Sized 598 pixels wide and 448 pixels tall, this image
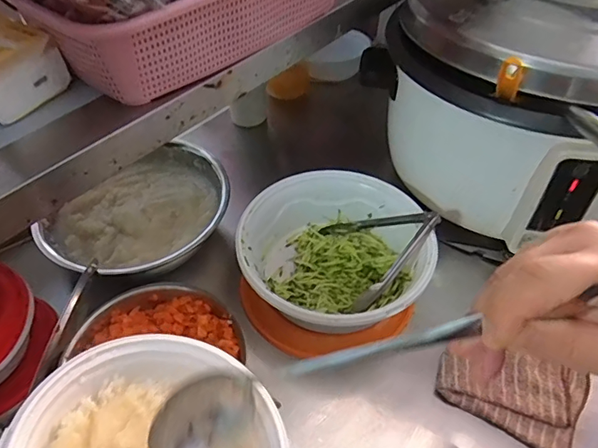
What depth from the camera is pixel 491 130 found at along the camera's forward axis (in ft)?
1.827

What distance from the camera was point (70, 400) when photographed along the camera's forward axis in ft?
0.983

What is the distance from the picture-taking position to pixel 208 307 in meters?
0.543

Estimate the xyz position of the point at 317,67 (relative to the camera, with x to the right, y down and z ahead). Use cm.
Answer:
(3.9, -34.7, 104.5)

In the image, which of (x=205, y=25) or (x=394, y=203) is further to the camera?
(x=394, y=203)

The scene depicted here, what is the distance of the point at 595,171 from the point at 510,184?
92 mm

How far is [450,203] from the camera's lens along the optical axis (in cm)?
69.0

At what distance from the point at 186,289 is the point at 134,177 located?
0.979 feet

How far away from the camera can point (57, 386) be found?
0.292 m

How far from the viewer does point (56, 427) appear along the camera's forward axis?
0.294 m

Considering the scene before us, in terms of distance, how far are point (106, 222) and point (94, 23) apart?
0.343 m

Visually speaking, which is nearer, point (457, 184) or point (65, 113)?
point (65, 113)

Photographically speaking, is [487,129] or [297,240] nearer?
[487,129]

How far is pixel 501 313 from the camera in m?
0.215

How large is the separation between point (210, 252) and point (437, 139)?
374 mm

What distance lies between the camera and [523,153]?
56.5 centimetres

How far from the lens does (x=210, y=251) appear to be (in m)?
0.740

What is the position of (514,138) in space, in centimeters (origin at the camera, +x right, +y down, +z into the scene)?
(24.3, -9.7, 55.2)

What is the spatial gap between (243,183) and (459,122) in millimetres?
521

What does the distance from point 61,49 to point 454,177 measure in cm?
50.4

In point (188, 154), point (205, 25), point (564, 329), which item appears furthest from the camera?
point (188, 154)

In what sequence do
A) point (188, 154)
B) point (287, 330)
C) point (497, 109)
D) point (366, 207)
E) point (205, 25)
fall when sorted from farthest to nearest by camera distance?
point (188, 154), point (366, 207), point (287, 330), point (497, 109), point (205, 25)

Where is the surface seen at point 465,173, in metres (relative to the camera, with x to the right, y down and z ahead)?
(0.218, -0.066, 0.636)
